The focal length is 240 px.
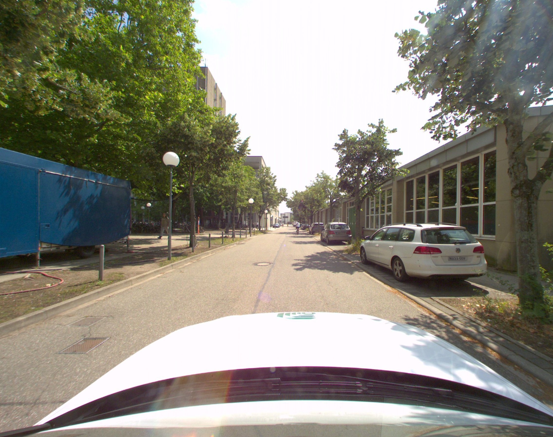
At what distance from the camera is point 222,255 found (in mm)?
11003

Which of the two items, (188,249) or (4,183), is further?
(188,249)

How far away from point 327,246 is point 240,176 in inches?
388

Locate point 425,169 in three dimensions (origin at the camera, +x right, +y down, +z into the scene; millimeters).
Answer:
(7298, -2363, 11071)

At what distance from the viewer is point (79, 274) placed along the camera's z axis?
642cm

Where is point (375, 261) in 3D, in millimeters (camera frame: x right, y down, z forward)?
(3254, 1376, 7470)

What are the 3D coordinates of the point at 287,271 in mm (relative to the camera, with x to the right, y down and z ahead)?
(392, 1617, 7322)

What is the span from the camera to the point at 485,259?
4992mm

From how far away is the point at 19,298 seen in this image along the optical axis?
462 centimetres

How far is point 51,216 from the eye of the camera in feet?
24.0

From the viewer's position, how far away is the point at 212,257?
33.9ft

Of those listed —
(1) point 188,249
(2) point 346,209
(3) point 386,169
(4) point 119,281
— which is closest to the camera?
(4) point 119,281

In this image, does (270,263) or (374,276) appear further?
(270,263)

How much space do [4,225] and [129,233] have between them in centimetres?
447

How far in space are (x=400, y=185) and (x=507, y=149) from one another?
1136 cm

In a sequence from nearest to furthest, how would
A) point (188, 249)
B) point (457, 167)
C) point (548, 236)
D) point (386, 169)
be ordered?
point (548, 236) → point (457, 167) → point (386, 169) → point (188, 249)

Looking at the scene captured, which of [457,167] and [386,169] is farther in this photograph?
[386,169]

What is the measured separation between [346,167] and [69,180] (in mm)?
11863

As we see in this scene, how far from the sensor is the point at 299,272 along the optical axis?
23.6 feet

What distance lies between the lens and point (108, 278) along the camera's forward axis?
598 cm

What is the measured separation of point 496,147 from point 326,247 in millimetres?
9434

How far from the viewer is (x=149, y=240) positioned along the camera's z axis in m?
16.3

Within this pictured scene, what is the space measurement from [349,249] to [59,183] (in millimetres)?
11477
